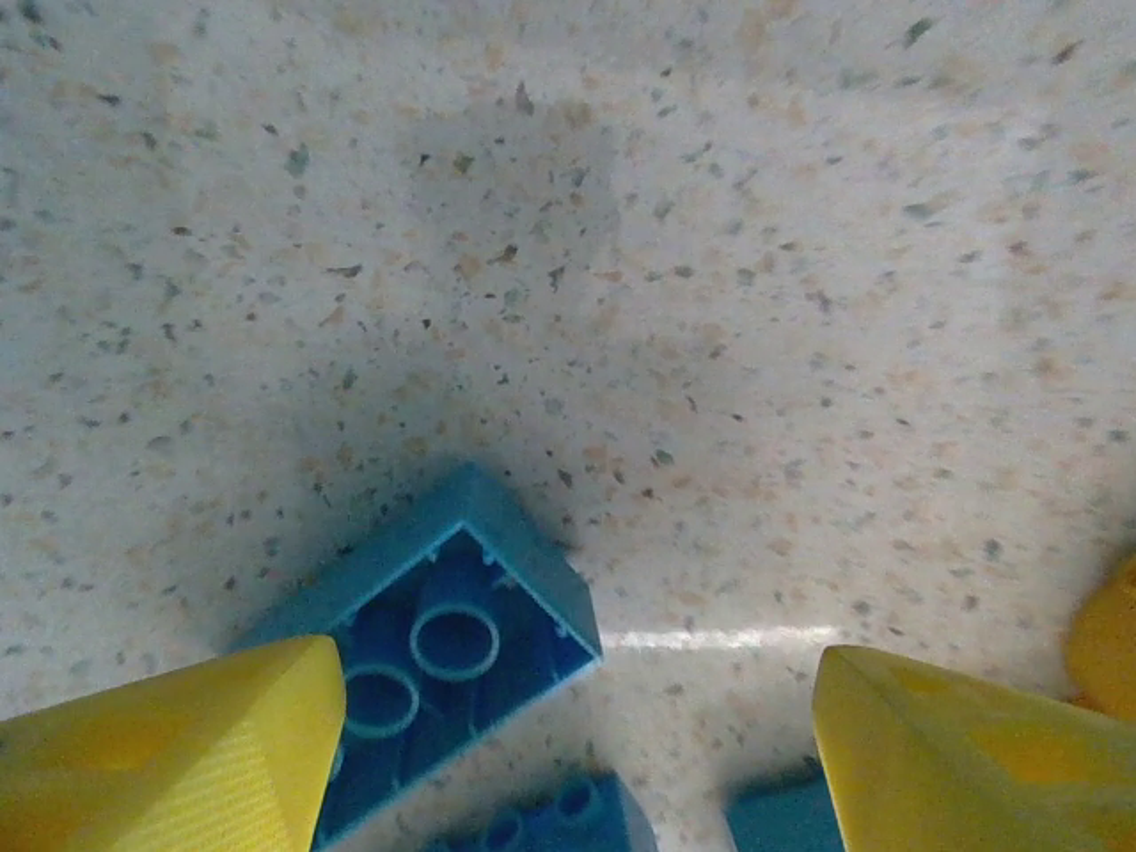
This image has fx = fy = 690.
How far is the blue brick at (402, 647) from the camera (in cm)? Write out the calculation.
Actual size ~ 3.6 cm
Edge pixels: (343, 560), (470, 746)
Size in the image = sqrt((470 - 343)**2 + (746 - 560)**2) = 225 px
Depth = focal length * actual size / size in the image = 690 * 3.6 / 225 = 11.0 cm
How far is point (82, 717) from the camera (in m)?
0.068
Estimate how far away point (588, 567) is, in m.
0.125
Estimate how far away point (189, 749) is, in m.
0.063
